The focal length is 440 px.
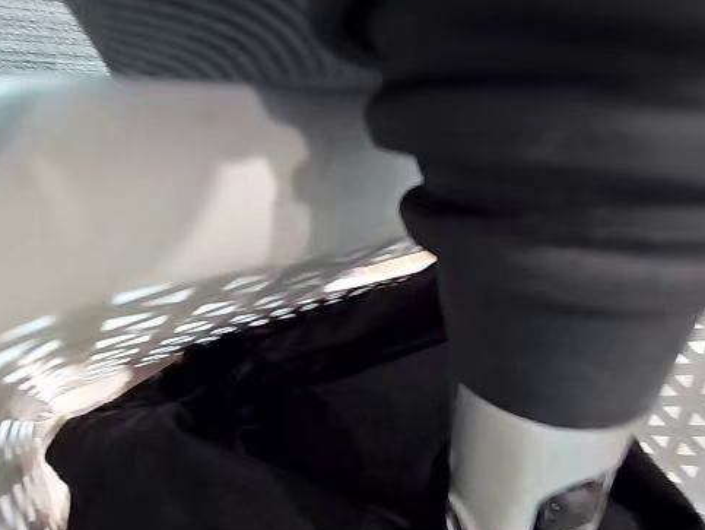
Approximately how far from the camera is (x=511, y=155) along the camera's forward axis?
0.048 metres

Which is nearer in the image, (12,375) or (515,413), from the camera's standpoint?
(515,413)

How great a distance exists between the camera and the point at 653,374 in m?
0.057

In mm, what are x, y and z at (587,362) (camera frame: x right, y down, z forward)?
(30, 12, 55)

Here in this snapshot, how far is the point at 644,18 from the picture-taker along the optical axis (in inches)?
1.50

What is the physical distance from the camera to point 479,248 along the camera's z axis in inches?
2.14

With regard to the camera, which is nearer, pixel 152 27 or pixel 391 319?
pixel 152 27

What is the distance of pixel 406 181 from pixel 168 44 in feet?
0.130

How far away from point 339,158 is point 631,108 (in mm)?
34

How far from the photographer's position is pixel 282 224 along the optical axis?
6.3 centimetres

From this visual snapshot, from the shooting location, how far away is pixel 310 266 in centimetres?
7.5

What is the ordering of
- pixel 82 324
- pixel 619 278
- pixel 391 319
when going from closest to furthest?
pixel 619 278
pixel 82 324
pixel 391 319

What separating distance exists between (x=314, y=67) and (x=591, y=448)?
0.068 meters

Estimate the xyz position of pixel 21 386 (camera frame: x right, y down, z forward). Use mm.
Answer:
(-77, 28, 100)

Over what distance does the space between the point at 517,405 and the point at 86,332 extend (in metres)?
0.074

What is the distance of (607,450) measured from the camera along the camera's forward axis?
61mm

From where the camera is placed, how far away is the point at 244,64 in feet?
0.229

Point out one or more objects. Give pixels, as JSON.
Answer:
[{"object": "black clothes", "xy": [234, 524]}]
